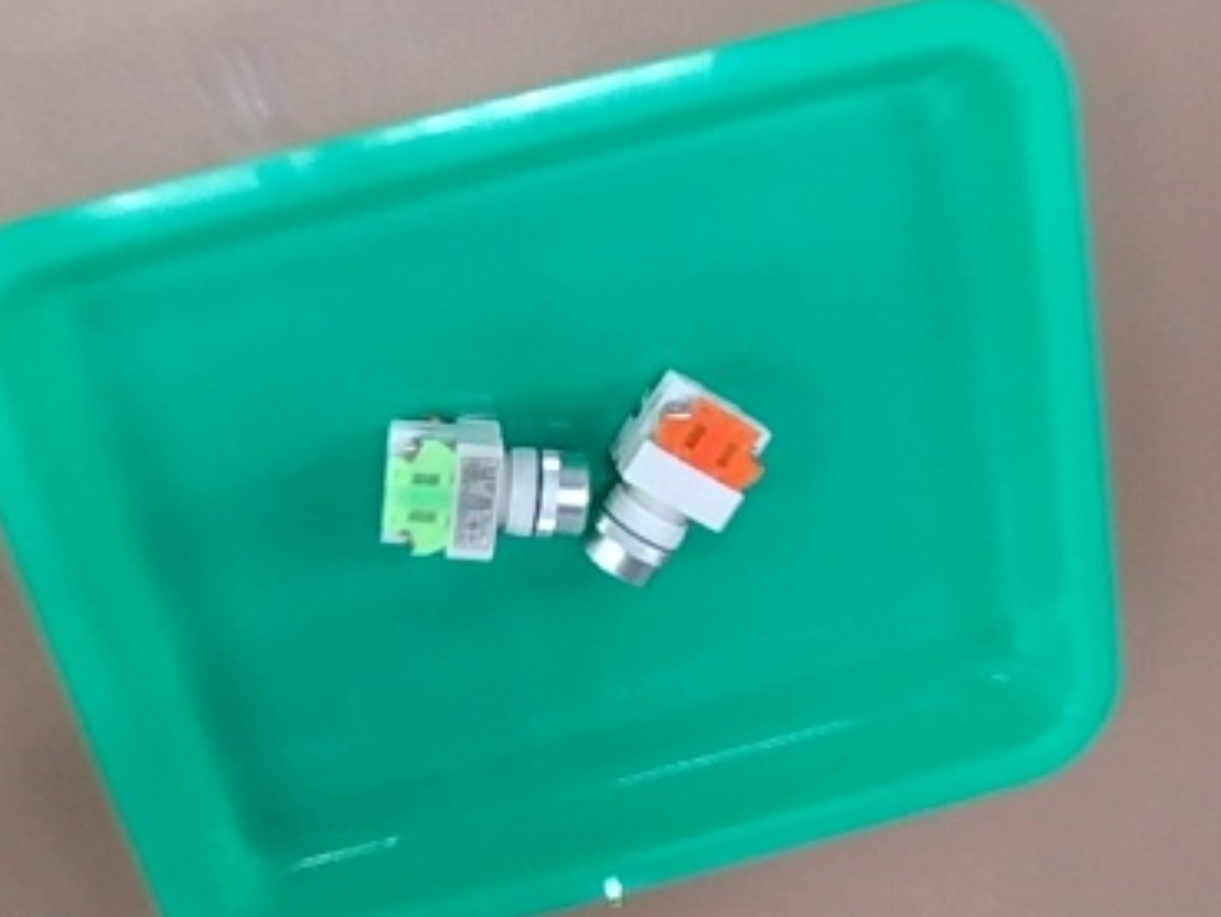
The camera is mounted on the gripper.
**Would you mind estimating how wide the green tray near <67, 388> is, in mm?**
~338 mm.

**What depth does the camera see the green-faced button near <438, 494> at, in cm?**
~38.5 cm.

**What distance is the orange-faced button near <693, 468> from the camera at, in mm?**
~400 mm.

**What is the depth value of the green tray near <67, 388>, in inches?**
~15.4 in.

